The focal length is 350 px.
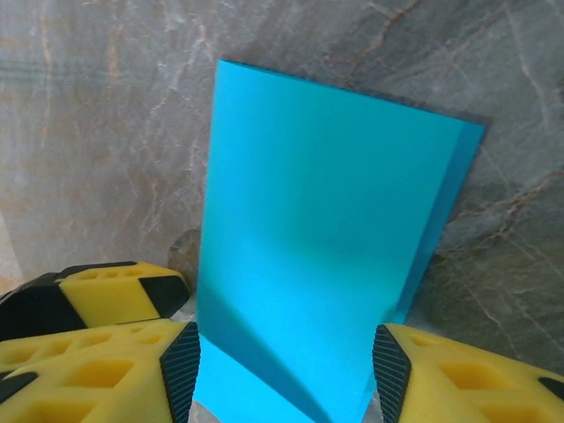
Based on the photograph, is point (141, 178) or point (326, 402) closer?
point (326, 402)

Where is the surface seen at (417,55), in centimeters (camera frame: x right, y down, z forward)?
(3.2, -3.7, 8.3)

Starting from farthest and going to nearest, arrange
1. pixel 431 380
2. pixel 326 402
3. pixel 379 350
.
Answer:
pixel 326 402 → pixel 379 350 → pixel 431 380

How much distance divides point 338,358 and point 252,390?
0.060 m

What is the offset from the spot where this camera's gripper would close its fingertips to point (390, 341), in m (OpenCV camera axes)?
(0.024, -0.004, -0.013)

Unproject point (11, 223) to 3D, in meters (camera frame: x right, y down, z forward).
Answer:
(-0.425, 0.023, 0.528)

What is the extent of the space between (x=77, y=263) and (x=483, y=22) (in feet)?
1.178

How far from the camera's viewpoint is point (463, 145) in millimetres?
78

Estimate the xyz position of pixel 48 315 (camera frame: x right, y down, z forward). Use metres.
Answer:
(-0.120, 0.054, 0.173)

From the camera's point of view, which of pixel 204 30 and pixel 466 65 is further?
pixel 204 30

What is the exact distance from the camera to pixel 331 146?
3.88 inches

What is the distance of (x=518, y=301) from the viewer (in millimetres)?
80

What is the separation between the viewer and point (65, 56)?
9.18 inches

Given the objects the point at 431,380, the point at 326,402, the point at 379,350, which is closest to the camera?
the point at 431,380

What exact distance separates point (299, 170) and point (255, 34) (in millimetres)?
50

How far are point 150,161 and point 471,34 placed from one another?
0.158m

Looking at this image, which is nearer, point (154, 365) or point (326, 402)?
point (154, 365)

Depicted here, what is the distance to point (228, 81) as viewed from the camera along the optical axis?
124 mm

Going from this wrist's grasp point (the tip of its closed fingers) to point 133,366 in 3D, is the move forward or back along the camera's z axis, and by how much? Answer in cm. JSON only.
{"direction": "back", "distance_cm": 2.5}

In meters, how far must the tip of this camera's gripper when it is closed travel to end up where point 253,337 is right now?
0.054

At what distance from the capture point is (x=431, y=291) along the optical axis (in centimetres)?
9.4

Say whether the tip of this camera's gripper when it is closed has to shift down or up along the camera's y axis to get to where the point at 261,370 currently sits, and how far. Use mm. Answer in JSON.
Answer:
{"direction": "down", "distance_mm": 33}

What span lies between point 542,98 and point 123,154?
20.2 centimetres

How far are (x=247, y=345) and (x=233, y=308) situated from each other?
0.016 meters

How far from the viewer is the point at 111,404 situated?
0.055m

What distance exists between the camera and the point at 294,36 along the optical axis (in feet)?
0.347

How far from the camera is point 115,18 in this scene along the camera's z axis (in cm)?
17.6
